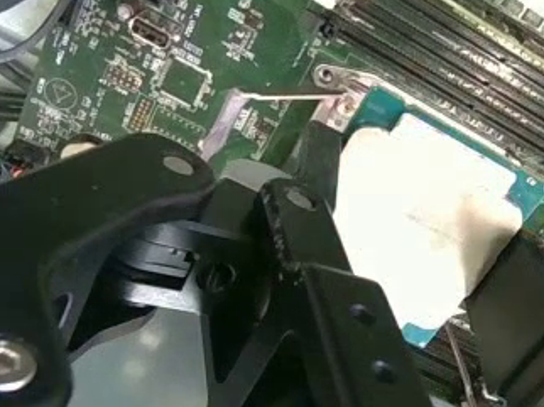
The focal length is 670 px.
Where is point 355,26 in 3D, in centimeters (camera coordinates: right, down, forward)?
(3.0, -6.4, 24.3)

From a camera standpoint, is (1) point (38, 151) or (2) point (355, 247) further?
(1) point (38, 151)

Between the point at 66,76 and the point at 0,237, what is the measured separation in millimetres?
206

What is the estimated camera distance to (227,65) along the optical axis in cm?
26.1

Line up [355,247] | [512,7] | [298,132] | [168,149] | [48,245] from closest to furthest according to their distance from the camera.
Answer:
[48,245] → [168,149] → [355,247] → [512,7] → [298,132]

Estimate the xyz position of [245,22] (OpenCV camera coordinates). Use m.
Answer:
(-0.009, -0.066, 0.252)

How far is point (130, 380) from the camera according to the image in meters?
0.261

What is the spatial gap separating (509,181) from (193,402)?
6.74 inches

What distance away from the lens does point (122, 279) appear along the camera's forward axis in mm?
106

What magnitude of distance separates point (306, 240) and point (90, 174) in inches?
1.25

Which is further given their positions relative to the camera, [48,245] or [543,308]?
[543,308]

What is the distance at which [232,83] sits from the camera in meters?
0.263

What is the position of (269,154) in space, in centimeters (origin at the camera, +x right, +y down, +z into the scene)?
(0.0, -2.0, 27.4)

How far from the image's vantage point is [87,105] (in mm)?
277

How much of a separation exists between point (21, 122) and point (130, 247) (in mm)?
200

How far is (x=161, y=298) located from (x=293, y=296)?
2.7 cm

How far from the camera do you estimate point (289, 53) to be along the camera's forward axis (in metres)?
0.255

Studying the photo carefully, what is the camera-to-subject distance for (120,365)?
10.40 inches

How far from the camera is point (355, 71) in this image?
25.2cm

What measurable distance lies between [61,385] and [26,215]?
2.7 cm

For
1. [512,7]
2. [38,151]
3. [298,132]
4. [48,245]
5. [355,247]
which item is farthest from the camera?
[38,151]

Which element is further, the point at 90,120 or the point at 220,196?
the point at 90,120

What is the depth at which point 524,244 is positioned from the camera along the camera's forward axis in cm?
13.8
